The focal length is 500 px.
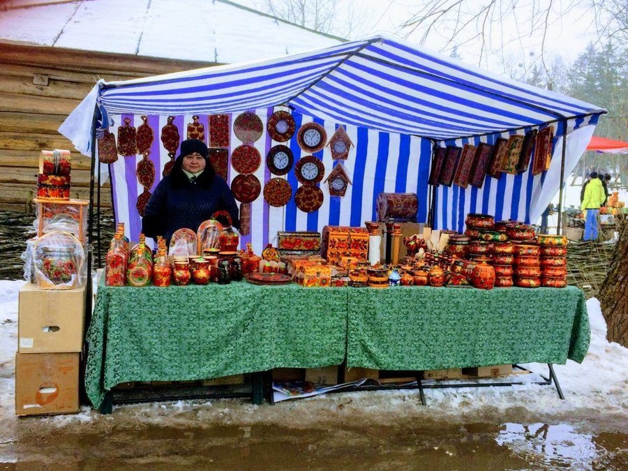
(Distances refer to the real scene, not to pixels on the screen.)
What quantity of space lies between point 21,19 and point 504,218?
675cm

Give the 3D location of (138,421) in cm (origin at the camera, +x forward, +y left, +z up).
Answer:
(303, 107, -114)

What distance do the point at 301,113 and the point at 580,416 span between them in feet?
12.2

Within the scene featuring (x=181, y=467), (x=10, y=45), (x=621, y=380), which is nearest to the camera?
(x=181, y=467)

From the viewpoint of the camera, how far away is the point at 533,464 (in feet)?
9.16

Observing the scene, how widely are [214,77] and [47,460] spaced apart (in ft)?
7.85

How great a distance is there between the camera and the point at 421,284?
348cm

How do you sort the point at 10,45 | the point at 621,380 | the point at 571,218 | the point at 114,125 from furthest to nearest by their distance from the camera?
the point at 571,218 → the point at 10,45 → the point at 114,125 → the point at 621,380

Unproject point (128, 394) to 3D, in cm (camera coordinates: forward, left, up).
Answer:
(329, 123, -105)

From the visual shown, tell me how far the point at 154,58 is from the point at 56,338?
4578 mm

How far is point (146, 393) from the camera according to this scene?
132 inches

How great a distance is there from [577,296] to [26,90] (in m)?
6.75

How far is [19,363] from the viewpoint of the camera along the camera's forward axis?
291cm

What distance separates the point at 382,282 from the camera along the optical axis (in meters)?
3.34

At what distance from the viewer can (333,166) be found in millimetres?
5480

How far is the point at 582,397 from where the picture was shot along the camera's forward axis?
373 centimetres

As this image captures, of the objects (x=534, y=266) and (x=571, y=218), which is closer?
(x=534, y=266)

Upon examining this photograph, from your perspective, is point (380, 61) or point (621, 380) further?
point (621, 380)

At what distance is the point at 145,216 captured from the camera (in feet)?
13.4

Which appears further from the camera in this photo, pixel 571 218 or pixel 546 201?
pixel 571 218

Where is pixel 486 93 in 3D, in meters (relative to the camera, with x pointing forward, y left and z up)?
(3.63, -1.27, 1.04)

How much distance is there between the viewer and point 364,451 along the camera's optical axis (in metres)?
2.85

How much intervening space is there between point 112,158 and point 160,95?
64.2 inches
